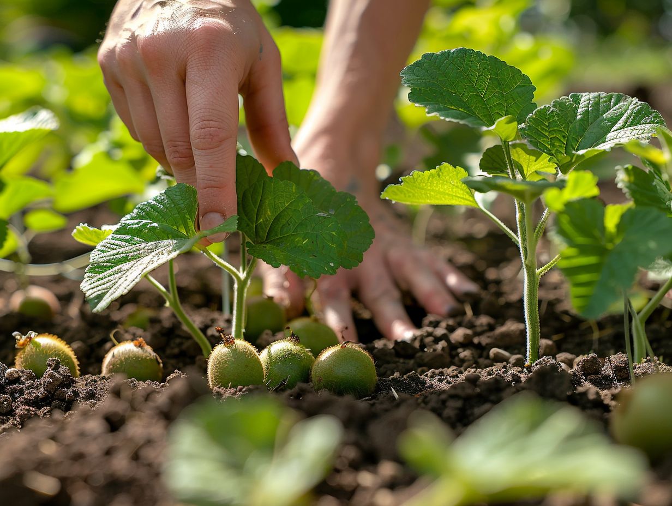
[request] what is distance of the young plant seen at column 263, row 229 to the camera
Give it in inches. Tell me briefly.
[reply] Roughly 19.3 inches.
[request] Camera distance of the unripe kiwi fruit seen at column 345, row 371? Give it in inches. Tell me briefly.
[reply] 18.6 inches, roughly.
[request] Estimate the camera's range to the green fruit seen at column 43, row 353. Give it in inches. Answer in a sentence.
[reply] The green fruit seen at column 43, row 353 sits about 20.0 inches away.
